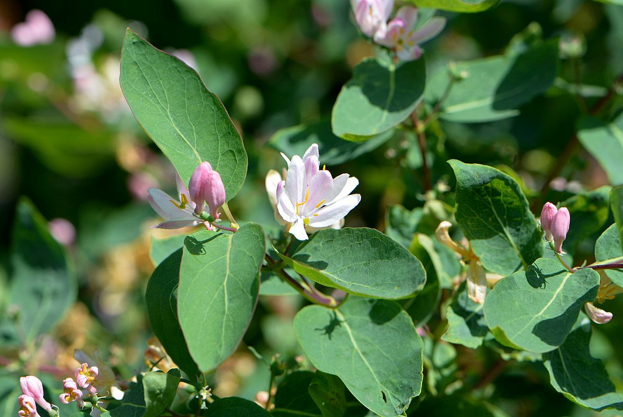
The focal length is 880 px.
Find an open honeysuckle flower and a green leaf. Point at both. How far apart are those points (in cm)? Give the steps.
Open honeysuckle flower: pixel (313, 195), depth ≈ 22.9 cm
Green leaf: pixel (181, 113), depth ≈ 22.9 cm
Offset in the image plane ≈ 4.0 cm
Depth offset = 22.9 - 22.9 = 0.0 cm
Straight-line distance = sqrt(offset in the image plane^2 + depth offset^2) = sqrt(4.0^2 + 0.0^2) = 4.0 cm
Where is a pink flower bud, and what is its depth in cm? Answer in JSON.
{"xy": [199, 185], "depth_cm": 21.4}
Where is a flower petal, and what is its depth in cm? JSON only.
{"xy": [334, 211], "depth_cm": 22.6}
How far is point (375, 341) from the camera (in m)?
0.232
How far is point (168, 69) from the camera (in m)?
0.230
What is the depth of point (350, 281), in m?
0.219
